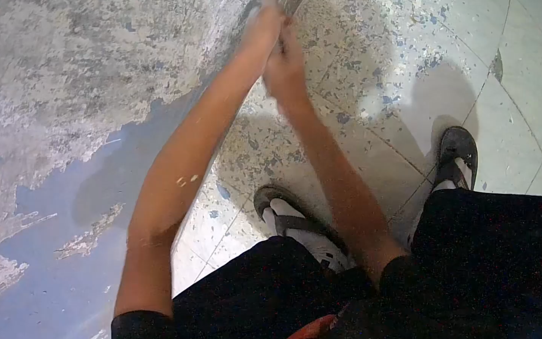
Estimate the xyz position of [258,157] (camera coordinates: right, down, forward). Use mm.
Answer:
(-29, -28, 543)

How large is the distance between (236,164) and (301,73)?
0.322 m

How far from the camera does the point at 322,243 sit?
0.499 meters

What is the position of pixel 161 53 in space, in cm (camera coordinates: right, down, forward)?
(-12.1, -13.4, 22.1)

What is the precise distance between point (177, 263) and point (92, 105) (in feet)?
2.430

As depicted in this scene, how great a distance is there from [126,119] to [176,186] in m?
0.105

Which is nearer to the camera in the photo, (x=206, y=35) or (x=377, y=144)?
(x=206, y=35)

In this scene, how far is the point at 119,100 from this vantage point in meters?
0.207

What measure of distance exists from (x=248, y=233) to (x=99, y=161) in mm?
456

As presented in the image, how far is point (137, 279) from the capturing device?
0.194m

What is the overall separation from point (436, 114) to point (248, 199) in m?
0.487

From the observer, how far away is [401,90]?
39.6cm

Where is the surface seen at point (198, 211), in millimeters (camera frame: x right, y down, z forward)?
(-211, 122, 653)

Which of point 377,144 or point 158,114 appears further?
point 377,144

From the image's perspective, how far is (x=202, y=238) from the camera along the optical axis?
681 millimetres

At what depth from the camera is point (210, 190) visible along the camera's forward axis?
2.023ft

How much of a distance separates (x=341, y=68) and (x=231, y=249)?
55.8 cm

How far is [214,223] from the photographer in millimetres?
644

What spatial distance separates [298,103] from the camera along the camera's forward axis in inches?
11.57

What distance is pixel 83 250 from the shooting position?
269 millimetres

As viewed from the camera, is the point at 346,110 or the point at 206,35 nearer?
the point at 206,35
